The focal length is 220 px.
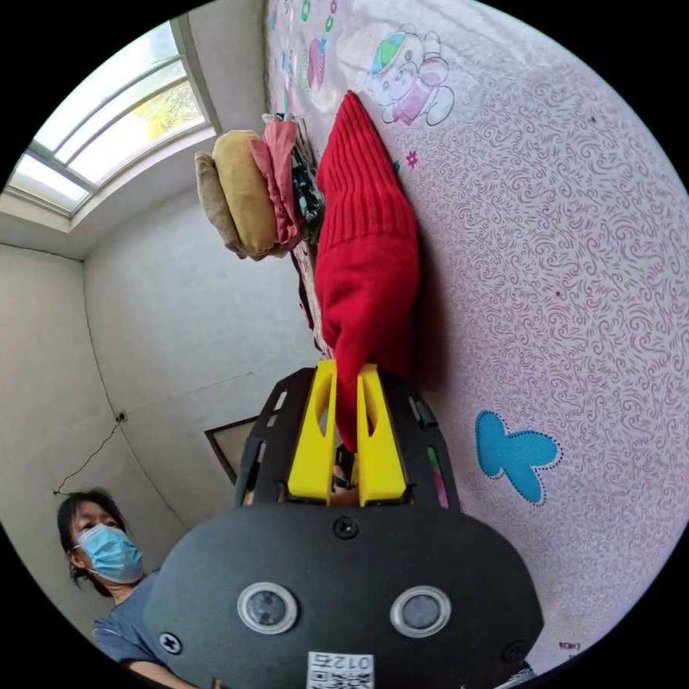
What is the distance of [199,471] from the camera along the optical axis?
229.8 centimetres

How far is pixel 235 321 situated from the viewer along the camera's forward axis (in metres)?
2.275

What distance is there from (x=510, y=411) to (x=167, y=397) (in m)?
3.186

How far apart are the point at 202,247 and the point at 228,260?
0.393m

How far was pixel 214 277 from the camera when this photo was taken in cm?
216.7

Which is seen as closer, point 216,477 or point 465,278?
point 465,278

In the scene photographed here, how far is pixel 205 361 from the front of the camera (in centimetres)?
224.4

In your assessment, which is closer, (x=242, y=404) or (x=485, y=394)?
(x=485, y=394)

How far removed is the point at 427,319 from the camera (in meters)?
0.266

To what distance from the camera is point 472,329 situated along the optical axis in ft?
0.627

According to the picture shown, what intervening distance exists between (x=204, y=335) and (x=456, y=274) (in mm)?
2674

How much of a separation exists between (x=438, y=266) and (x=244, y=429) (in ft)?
9.236

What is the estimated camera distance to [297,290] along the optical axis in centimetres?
236.2

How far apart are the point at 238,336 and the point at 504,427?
8.339 feet

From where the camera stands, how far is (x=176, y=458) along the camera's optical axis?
7.202 ft

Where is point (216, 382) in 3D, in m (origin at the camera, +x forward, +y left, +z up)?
(2.295, 1.536, -0.436)

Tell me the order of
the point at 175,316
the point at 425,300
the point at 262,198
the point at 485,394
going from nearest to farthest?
the point at 485,394, the point at 425,300, the point at 262,198, the point at 175,316

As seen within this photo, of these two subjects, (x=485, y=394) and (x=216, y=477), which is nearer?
(x=485, y=394)

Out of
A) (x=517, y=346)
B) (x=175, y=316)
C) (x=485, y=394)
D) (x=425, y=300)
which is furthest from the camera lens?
(x=175, y=316)

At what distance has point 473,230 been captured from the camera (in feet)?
0.498

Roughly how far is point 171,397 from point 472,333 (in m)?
3.117

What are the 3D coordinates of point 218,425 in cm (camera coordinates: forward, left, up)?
(234.7, 161.6, -100.8)

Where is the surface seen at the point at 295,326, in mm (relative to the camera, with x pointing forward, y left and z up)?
(2421, 556, 208)
